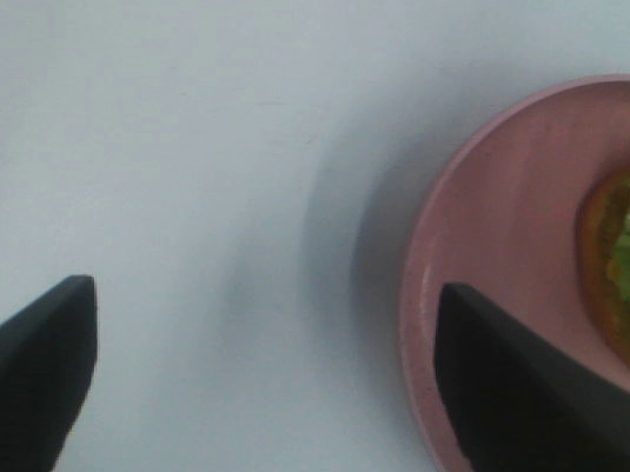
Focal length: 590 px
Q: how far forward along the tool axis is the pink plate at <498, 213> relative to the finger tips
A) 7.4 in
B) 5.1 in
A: B)
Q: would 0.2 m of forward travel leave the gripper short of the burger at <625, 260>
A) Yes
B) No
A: B)
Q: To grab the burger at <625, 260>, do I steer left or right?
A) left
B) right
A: B)
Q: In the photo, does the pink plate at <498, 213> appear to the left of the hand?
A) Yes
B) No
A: B)
